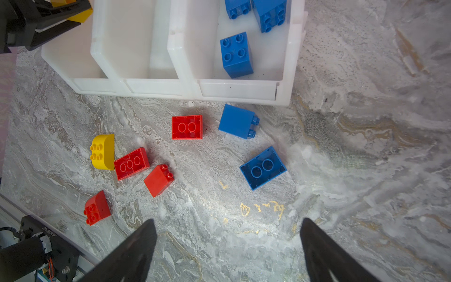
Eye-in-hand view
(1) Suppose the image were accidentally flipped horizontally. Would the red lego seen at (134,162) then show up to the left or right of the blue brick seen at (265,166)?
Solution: Right
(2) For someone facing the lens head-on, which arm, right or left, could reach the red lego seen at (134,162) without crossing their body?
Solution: Right
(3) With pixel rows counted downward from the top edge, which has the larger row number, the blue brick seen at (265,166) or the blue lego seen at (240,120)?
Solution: The blue brick
